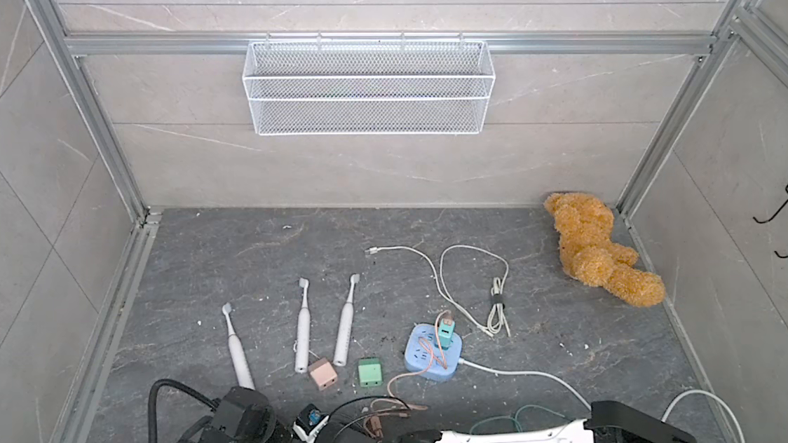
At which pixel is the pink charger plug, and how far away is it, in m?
(324, 375), 0.938 m
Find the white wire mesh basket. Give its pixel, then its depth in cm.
(291, 79), 87.4 cm
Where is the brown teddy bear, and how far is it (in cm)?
(585, 225), 108.4 cm
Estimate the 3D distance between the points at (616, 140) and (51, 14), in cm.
113.0
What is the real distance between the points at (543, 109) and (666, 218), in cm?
37.8
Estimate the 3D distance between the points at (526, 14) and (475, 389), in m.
0.683
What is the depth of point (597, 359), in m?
0.985
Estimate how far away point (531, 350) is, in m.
0.999
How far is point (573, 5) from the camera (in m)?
0.893
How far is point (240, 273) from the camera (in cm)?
111.2
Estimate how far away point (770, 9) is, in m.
0.860
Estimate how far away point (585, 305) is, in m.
1.067
